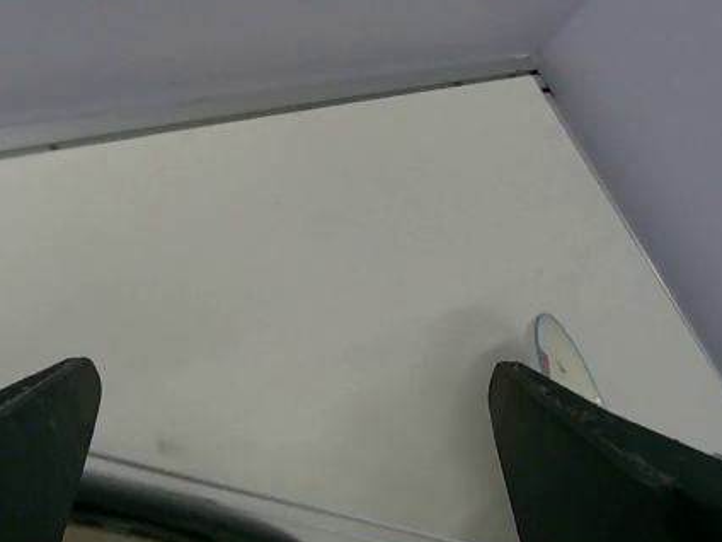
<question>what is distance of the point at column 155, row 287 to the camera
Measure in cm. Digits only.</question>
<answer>51.7</answer>
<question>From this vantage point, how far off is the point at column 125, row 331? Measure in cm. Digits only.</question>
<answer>49.0</answer>
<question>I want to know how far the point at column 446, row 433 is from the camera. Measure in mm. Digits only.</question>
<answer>582</answer>
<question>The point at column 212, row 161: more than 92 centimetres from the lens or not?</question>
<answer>No.</answer>
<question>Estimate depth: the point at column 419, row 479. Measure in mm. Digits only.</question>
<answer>551</answer>
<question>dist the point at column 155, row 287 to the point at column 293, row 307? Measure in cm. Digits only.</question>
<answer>11.7</answer>
